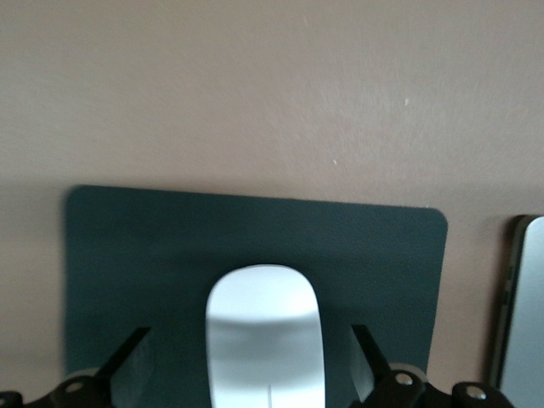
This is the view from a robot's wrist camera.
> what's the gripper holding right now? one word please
nothing
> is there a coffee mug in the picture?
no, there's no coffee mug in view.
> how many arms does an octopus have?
eight arms
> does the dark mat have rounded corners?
yes, its corners are rounded.
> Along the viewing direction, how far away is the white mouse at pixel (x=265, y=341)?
16.9 cm.
